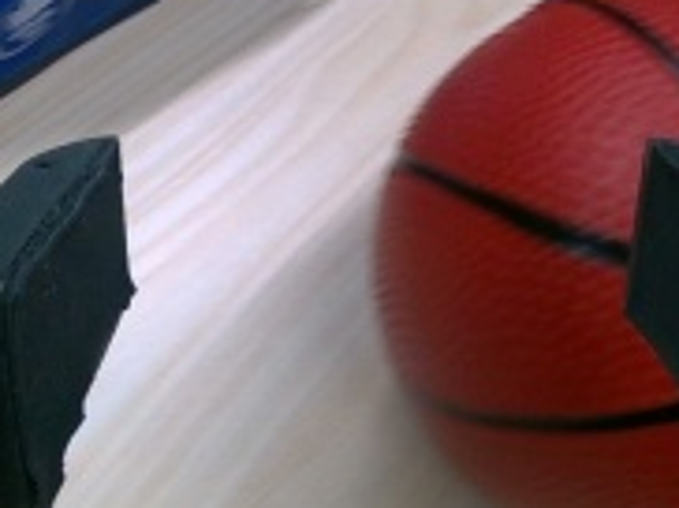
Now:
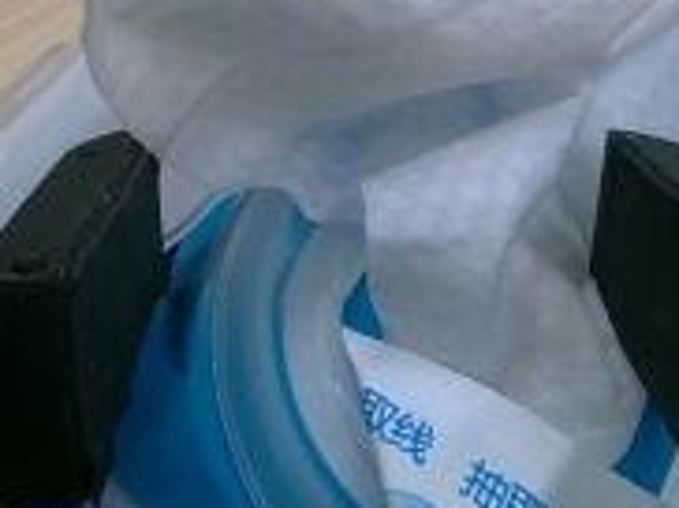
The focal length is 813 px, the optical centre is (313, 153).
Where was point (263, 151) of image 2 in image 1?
out of view
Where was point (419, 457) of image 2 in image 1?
out of view
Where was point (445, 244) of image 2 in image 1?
out of view
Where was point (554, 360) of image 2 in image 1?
out of view
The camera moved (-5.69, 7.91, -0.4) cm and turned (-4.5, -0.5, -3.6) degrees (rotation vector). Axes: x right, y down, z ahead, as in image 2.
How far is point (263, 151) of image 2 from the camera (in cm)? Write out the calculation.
Same point in image 1: out of view, so can't triangulate
Depth ≈ 9.2 cm
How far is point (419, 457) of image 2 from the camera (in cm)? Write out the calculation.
Same point in image 1: out of view, so can't triangulate
Depth ≈ 7.9 cm
